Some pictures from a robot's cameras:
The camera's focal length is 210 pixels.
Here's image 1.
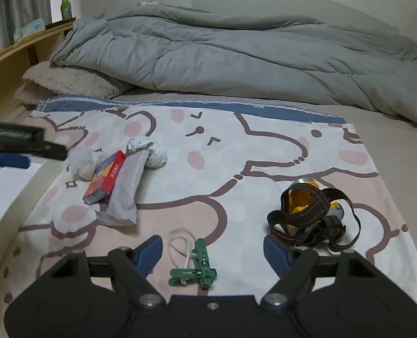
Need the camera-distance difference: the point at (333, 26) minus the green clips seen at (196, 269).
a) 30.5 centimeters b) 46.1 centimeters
b
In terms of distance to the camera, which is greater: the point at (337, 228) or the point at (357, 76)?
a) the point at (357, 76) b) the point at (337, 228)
a
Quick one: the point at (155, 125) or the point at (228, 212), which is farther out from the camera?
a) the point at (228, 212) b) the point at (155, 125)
b
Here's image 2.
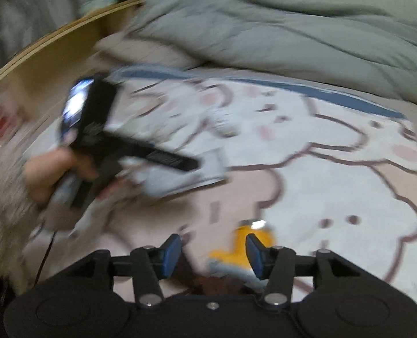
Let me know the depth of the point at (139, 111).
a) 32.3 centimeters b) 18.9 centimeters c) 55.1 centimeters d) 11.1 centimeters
c
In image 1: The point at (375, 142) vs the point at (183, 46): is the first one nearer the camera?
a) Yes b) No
a
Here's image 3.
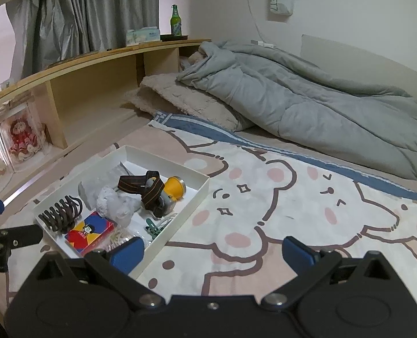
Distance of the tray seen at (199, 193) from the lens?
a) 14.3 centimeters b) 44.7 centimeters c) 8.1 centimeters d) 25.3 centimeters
b
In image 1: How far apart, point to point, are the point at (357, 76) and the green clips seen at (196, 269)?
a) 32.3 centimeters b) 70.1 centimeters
b
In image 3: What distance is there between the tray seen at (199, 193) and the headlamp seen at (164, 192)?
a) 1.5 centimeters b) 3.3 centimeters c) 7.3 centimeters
c
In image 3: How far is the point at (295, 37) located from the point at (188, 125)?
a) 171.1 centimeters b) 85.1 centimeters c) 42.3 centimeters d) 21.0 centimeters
b
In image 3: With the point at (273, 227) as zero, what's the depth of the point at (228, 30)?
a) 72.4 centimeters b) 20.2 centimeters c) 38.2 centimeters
a
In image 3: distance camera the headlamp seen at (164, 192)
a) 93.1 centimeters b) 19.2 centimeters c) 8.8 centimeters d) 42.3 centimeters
d
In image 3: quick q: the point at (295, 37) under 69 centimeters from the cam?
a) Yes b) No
b
